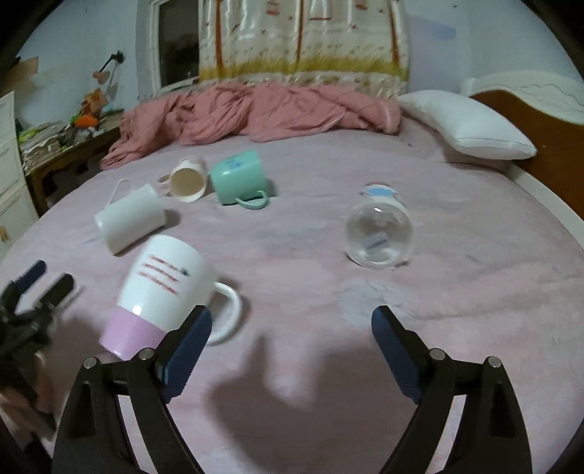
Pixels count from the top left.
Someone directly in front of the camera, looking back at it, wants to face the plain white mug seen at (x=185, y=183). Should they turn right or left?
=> right
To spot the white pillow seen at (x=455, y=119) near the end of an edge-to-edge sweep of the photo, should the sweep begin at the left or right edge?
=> left
